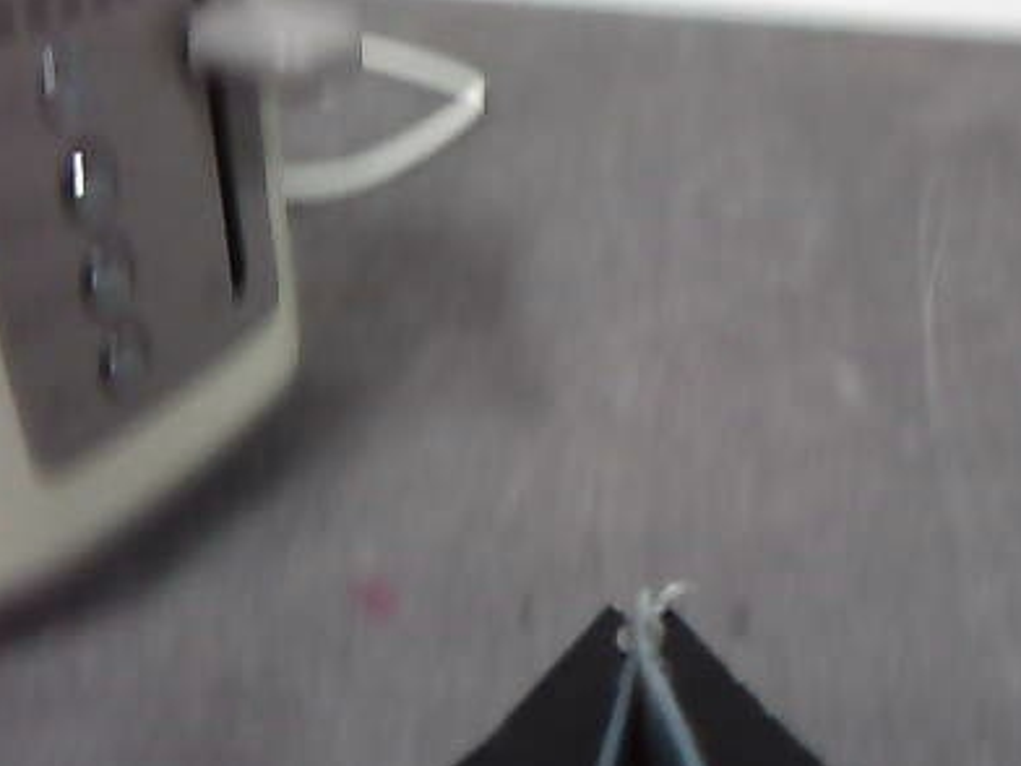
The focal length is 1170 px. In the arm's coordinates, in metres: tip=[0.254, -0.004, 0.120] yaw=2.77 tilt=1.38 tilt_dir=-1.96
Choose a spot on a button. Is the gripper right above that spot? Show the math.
Button: pixel (92, 170)
Spot straight below the gripper: below the image
Error right in the image: about -0.109 m
Error up in the image: about 0.118 m
Image right, in the arm's axes = (cos(yaw), sin(yaw)) = (cos(2.77), sin(2.77)) = (-0.932, 0.363)
Image up, in the arm's axes = (-sin(yaw), cos(yaw)) = (-0.363, -0.932)
Move = error right * image right + error up * image up = -0.109 * (-0.932, 0.363) + 0.118 * (-0.363, -0.932) = (0.059, -0.150) m
New position = tip + move = (0.254, -0.004) + (0.059, -0.150) = (0.313, -0.154) m
Distance to move = sqrt(0.059^2 + (-0.150)^2) = 0.161 m
Lined up (within 0.02 m)? 0.161 >= 0.02, so no
